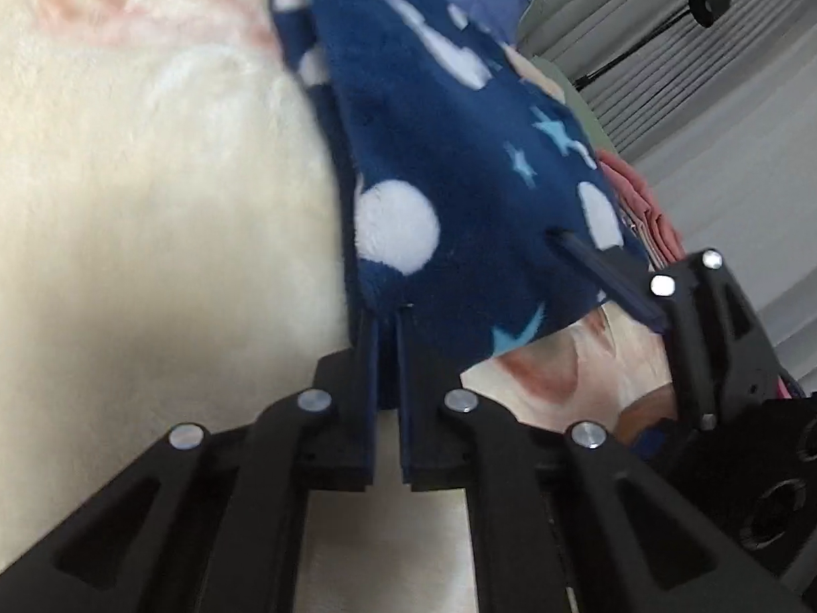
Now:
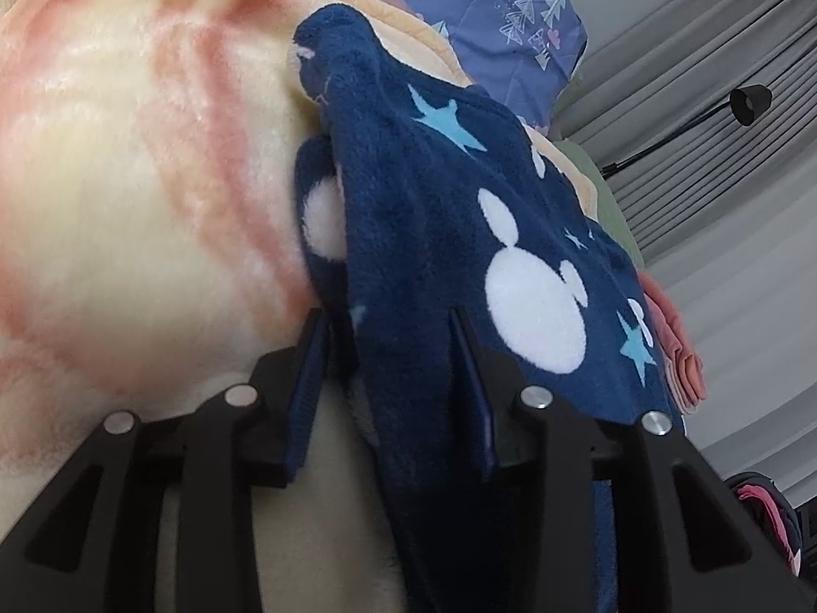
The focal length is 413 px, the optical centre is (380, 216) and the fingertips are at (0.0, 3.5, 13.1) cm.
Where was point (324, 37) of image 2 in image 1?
out of view
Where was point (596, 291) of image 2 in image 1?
[510, 90]
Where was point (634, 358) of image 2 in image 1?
[552, 135]
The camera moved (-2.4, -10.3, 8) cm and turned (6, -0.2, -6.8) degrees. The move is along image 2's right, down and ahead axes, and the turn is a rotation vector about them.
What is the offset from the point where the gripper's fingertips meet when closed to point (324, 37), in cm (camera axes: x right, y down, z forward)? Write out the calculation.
Match in image 1: out of view, so can't triangulate
Depth ≈ 15.3 cm
Right of the camera ≈ -2.3 cm
Down from the camera ≈ -7.1 cm
From the fingertips = (right, down, depth) - fingertips = (-2.3, -7.1, 15.3) - (0.0, 3.5, 13.1) = (-2.3, -10.6, 2.2) cm
Between the fingers? no
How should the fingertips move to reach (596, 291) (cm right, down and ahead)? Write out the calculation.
Match in image 1: (510, 90)
Lens distortion: too large to triangulate
Depth ≈ 21.9 cm
Right of the camera ≈ 12.9 cm
Down from the camera ≈ 4.5 cm
From the fingertips = (right, down, depth) - fingertips = (12.9, 4.5, 21.9) - (0.0, 3.5, 13.1) = (12.9, 1.0, 8.8) cm
Between the fingers? no
